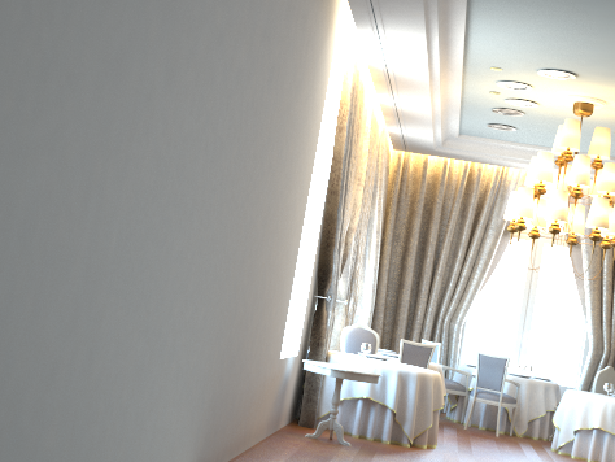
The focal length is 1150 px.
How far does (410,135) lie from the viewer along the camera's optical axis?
17.3m

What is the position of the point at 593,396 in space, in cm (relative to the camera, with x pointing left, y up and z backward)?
(-367, -212, -1534)

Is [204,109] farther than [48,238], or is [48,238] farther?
[204,109]

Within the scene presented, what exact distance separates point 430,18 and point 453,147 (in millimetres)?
7784

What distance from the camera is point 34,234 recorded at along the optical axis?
13.7ft

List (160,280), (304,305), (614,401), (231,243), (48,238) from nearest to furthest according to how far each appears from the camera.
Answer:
1. (48,238)
2. (160,280)
3. (231,243)
4. (304,305)
5. (614,401)

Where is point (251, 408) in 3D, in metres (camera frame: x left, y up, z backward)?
(0.49, -1.53, -10.04)

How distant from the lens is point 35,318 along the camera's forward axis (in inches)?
172

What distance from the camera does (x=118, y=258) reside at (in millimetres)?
5317

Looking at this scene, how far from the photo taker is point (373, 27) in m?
11.1

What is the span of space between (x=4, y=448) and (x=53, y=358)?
19.3 inches

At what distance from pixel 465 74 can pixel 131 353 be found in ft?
28.5

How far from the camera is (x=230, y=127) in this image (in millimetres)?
7263

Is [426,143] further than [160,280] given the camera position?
Yes

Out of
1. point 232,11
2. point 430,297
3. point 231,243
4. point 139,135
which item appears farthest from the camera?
point 430,297

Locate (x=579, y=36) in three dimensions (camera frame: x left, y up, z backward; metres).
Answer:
(-2.59, 1.86, -11.19)

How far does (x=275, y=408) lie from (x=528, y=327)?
27.7ft

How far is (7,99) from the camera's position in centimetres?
373

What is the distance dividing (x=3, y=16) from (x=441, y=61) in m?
9.50

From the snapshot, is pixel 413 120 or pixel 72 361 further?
pixel 413 120

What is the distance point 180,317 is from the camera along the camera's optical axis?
6792 mm

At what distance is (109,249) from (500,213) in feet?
46.8

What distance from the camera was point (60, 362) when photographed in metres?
4.74
